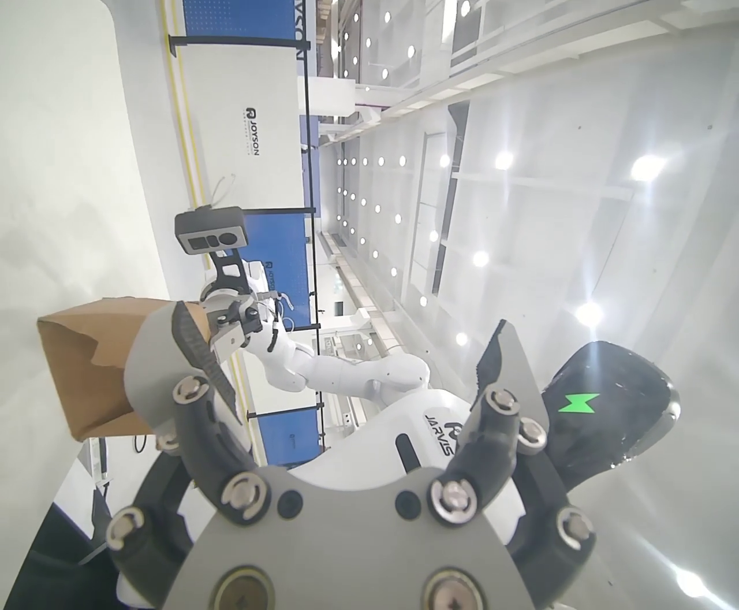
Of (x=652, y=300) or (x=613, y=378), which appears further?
(x=652, y=300)

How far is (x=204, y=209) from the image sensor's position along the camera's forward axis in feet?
0.932

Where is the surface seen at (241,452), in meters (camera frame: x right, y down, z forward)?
(-0.028, 0.036, 0.069)

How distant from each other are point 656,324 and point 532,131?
326.1cm

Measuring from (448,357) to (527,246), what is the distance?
2837 mm

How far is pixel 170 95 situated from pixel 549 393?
3.193 meters

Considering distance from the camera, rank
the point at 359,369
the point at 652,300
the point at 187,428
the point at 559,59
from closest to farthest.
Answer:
the point at 187,428 < the point at 359,369 < the point at 652,300 < the point at 559,59

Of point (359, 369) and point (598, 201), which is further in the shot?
point (598, 201)

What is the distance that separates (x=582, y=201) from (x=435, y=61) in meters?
3.797

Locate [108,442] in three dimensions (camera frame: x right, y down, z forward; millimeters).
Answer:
(-1097, 595, 1168)

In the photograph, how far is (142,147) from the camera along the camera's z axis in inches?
68.15

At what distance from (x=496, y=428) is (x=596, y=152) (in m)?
5.133

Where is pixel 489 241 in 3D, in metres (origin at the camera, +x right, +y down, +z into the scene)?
(2.540, -1.270, 5.071)

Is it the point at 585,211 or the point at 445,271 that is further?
the point at 445,271

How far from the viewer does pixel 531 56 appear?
11.447ft

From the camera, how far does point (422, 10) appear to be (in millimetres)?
5079

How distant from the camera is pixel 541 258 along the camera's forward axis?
4.259 meters

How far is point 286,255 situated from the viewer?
10.122 feet

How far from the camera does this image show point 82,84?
0.359 m

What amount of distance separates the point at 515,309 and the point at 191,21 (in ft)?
17.887

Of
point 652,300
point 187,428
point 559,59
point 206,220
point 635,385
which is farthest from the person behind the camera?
point 559,59

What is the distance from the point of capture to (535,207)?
4.245m

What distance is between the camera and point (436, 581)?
0.045 metres
